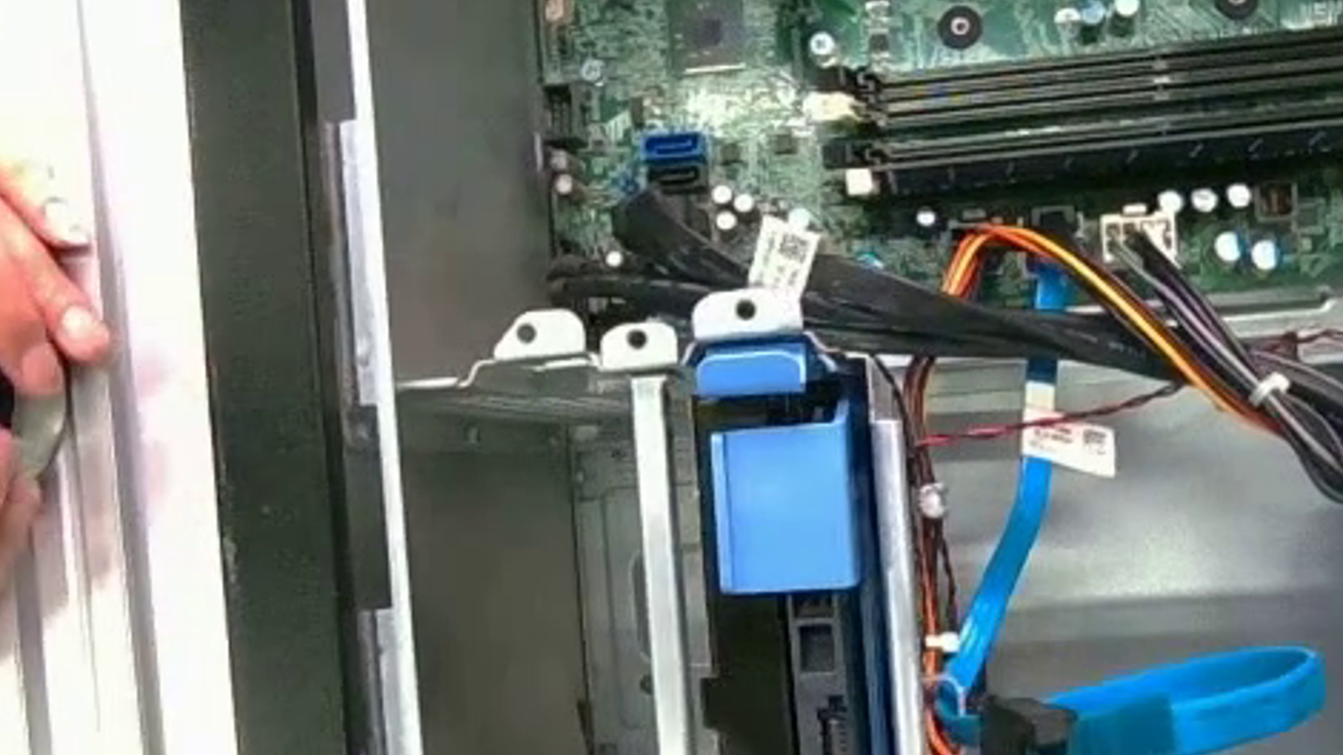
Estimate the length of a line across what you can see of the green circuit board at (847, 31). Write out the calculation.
Physical size ~ 21.4 cm
Edges: (544, 31), (1312, 31)
Size in the image = 1312 - 544 = 768 px
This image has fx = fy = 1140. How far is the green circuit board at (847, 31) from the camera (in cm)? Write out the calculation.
Depth = focal length * physical size / size in the image = 1140 * 21.4 / 768 = 31.8 cm
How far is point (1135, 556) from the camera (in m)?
0.330
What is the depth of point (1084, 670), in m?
0.332
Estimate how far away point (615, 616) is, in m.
0.342
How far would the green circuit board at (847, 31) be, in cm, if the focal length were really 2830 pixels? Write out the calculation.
Depth = focal length * physical size / size in the image = 2830 * 21.4 / 768 = 78.9 cm
